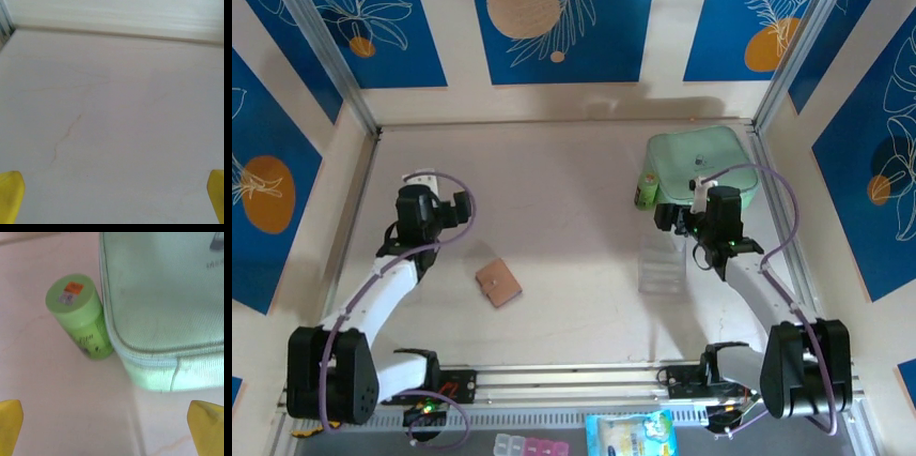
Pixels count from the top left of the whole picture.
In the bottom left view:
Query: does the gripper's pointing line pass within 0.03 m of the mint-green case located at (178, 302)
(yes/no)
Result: No.
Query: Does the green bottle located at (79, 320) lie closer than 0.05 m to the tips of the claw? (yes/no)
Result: No.
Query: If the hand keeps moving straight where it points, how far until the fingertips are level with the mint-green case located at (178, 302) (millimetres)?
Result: 86
